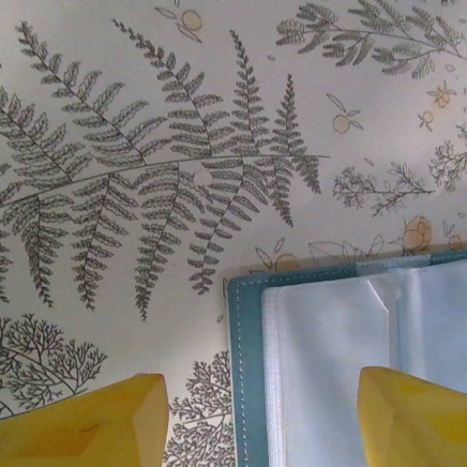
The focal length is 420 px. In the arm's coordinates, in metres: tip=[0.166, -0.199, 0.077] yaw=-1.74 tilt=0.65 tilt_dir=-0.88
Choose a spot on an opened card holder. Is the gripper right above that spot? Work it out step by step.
Opened card holder: at (381, 334)
Where the gripper would land: (182, 338)
Offset right in the picture: about 0.082 m
Offset up in the picture: about -0.004 m
Picture right, in the arm's axes = (cos(yaw), sin(yaw)) = (cos(-1.74), sin(-1.74)) = (-0.168, -0.986)
Picture up, in the arm's axes = (-sin(yaw), cos(yaw)) = (0.986, -0.168)
Move = offset right * picture right + offset up * picture up = 0.082 * (-0.168, -0.986) + (-0.004) * (0.986, -0.168) = (-0.018, -0.080) m
New position = tip + move = (0.166, -0.199) + (-0.018, -0.080) = (0.148, -0.279) m
Distance to move = sqrt((-0.018)^2 + (-0.080)^2) = 0.082 m
Lined up (within 0.02 m)? 0.082 >= 0.02, so no
